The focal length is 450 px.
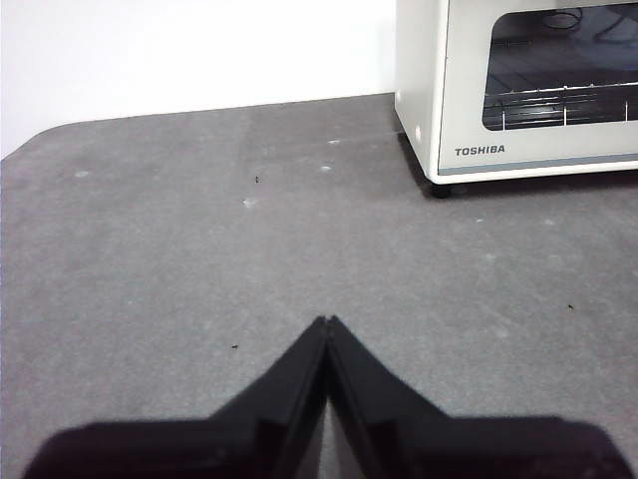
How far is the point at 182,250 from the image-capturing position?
0.38 meters

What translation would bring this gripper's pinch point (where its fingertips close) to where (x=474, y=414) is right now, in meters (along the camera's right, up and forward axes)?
(0.075, -0.060, 0.110)

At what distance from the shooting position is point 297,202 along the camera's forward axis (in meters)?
0.43

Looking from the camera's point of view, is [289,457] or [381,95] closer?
[289,457]

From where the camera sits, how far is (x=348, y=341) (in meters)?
0.11

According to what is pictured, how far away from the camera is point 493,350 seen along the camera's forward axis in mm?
267

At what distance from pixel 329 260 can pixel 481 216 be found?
0.14 meters

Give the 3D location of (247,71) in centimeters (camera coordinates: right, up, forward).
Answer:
(-11.8, 25.3, 68.0)

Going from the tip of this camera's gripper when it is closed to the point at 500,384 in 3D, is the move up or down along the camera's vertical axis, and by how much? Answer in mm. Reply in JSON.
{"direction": "down", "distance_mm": 49}

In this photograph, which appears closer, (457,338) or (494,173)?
(457,338)

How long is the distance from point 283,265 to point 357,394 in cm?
26.7

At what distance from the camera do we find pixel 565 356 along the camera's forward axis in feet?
0.85

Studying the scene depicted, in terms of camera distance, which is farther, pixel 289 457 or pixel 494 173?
pixel 494 173

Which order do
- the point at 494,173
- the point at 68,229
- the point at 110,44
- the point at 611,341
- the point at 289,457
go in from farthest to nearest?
the point at 110,44 → the point at 68,229 → the point at 494,173 → the point at 611,341 → the point at 289,457

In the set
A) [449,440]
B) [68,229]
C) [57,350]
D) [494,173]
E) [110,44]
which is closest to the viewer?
[449,440]

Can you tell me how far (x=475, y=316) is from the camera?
0.29m

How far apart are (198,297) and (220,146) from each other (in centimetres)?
29.4

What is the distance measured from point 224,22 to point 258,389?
26.03 inches

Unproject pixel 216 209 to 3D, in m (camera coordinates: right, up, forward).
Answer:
(-0.105, 0.030, 0.433)

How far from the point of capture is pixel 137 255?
1.231ft

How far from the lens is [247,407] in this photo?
3.24 inches

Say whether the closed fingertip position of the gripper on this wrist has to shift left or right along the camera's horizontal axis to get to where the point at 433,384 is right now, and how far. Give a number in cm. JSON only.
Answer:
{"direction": "right", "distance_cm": 5.8}

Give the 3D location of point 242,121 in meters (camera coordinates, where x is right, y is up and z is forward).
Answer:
(-0.120, 0.170, 0.646)

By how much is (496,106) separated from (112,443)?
367 millimetres

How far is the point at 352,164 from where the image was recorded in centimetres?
49.8

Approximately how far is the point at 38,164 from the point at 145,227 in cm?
25.8

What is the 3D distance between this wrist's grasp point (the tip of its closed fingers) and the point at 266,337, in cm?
17.3
